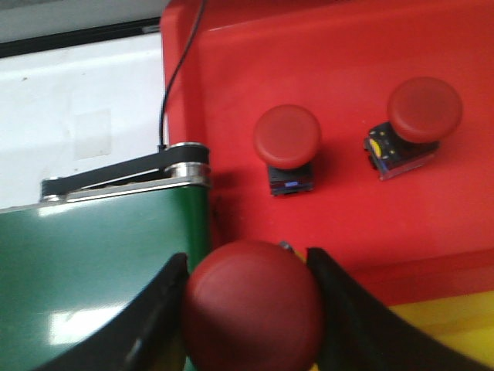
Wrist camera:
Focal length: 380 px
Would a person facing the camera need to reach to their left to get the red tray located at (x=333, y=58)? yes
If the red tray located at (x=333, y=58) were slid sideways to the farther side edge of the photo, which edge would it reach, right or left? left
